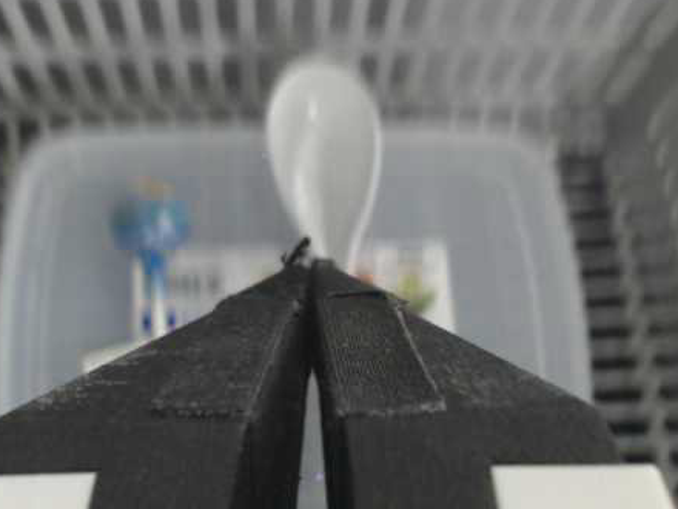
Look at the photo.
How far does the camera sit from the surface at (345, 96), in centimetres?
Roughly 36.9 centimetres.
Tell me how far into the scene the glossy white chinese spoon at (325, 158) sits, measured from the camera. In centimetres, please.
Depth: 36.9 centimetres.
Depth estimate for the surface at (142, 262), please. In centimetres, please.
I'd estimate 34.7 centimetres.
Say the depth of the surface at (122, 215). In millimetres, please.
Estimated at 343 millimetres.
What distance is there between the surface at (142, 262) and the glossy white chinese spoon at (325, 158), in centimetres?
Close to 7.9 centimetres.
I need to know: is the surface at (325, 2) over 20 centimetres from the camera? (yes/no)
yes
